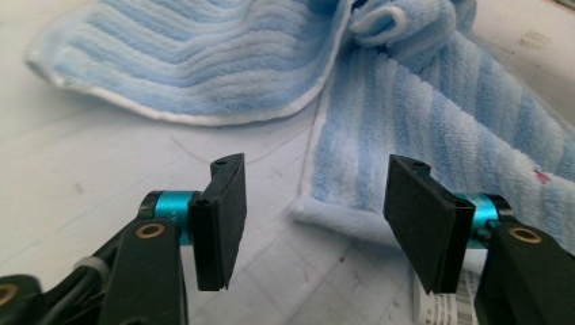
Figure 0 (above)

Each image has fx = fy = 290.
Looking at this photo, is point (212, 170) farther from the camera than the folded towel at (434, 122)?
No
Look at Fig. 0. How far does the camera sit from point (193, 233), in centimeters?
7.0 centimeters
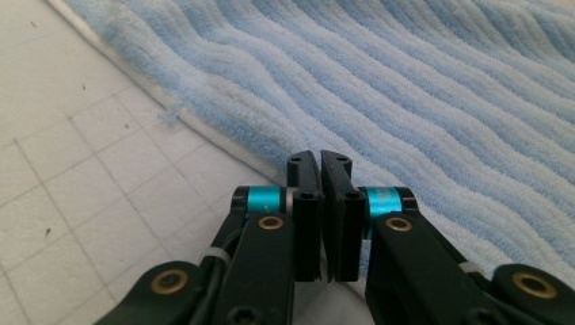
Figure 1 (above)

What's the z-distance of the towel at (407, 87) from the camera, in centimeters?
15.5 centimeters
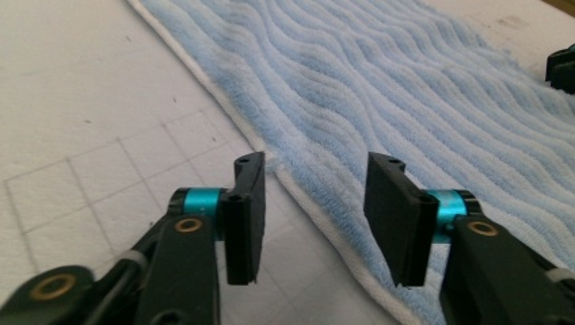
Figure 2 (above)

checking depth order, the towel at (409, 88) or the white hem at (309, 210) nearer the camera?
The white hem
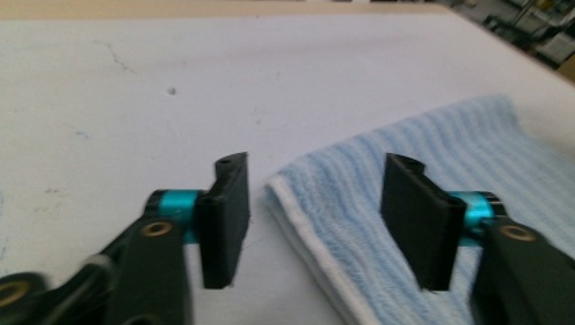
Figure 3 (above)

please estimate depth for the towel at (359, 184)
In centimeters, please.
17.5 centimeters
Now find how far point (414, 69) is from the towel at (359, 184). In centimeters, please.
20.0 centimeters
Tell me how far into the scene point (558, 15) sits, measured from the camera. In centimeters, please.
302.8 centimeters
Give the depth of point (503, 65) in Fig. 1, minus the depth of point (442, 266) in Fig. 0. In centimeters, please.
10.6 centimeters
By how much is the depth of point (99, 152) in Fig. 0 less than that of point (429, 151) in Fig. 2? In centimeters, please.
3.7 centimeters
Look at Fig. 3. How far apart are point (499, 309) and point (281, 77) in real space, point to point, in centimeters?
20.1 centimeters
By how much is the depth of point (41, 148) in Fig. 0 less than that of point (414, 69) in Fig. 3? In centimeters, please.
18.8 centimeters
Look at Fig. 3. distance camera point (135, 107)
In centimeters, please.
17.1 centimeters
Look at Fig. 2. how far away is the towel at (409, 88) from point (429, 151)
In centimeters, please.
5.4 centimeters
